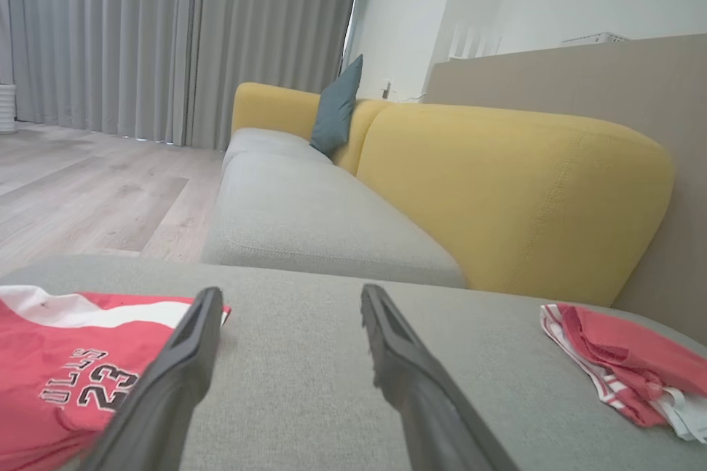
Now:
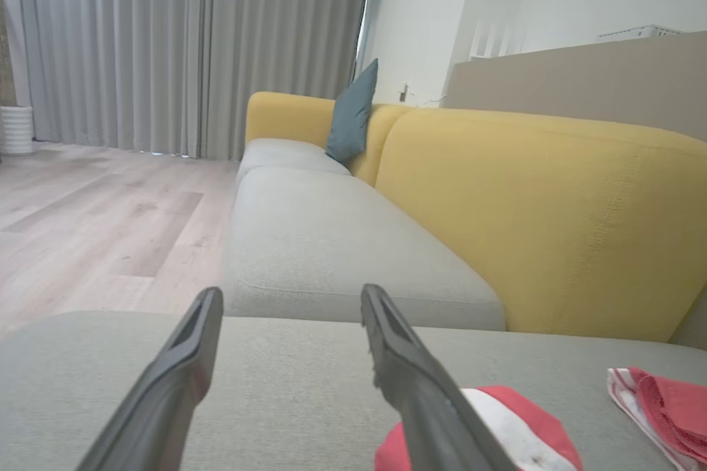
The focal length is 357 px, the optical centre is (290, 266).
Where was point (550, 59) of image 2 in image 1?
[518, 61]
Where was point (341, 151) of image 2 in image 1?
[325, 142]
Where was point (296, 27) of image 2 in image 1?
[285, 21]
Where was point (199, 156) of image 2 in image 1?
[184, 144]
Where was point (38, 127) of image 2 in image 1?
[20, 107]
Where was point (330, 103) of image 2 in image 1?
[316, 97]
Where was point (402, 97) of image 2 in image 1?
[385, 94]
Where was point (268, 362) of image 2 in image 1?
[255, 291]
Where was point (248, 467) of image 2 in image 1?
[239, 353]
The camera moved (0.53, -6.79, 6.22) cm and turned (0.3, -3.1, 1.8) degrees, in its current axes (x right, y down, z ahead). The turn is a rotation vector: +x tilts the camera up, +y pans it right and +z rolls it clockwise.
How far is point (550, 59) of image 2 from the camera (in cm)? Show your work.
Same point in image 1: (518, 61)
Lens distortion: too large to triangulate
Depth ≈ 106.2 cm
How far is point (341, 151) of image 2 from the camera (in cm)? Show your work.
Same point in image 1: (325, 142)
Lens distortion: small
Without the rotation = (325, 142) rotated by (-0.3, 3.1, -1.8) degrees = (341, 142)
Disparity in y = 142 - 151 = -9 px, too small to triangulate
Depth ≈ 188.2 cm
